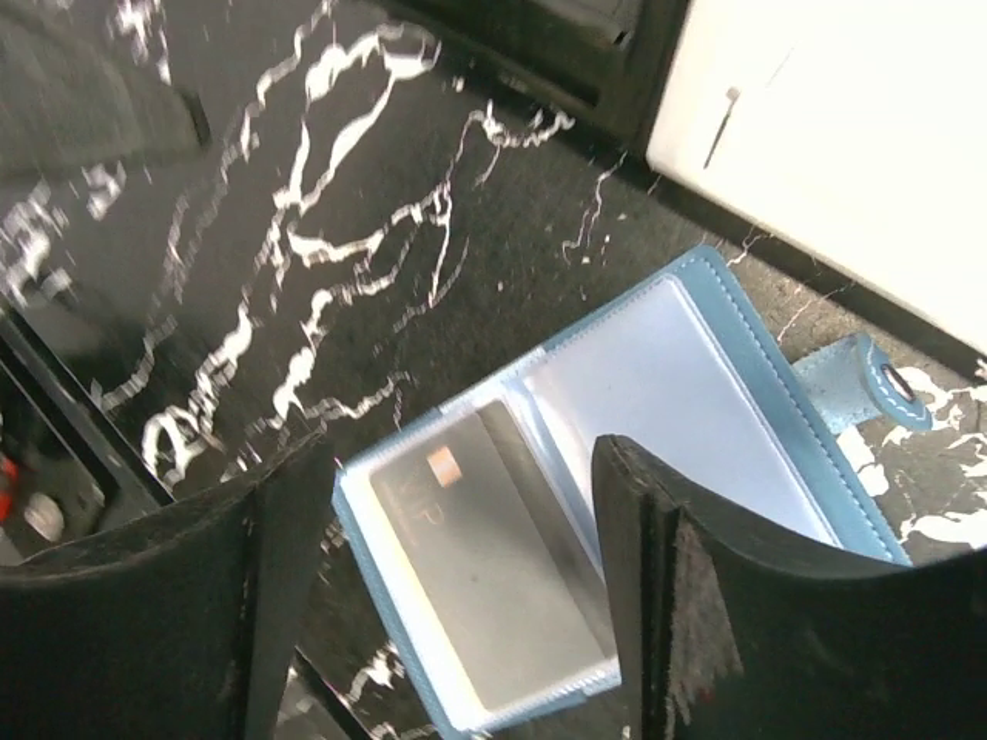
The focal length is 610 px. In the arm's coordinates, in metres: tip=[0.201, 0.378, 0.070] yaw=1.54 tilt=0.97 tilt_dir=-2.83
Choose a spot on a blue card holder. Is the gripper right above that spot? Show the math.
Blue card holder: at (676, 369)
Where the gripper would land: (526, 430)
Offset right in the image ≈ 0.044 m
Offset up in the image ≈ 0.018 m
Image right, in the arm's axes = (cos(yaw), sin(yaw)) = (cos(1.54), sin(1.54)) = (0.031, 1.000)
Image up, in the arm's axes = (-sin(yaw), cos(yaw)) = (-1.000, 0.031)
Move = offset right · image right + offset up · image up = 0.044 · (0.031, 1.000) + 0.018 · (-1.000, 0.031) = (-0.017, 0.045) m
Target = tip + move = (0.201, 0.378) + (-0.017, 0.045) = (0.184, 0.423) m
Length of the move = √((-0.017)² + 0.045²) = 0.048 m
Lined up (within 0.02 m)? 0.048 ≥ 0.02, so no
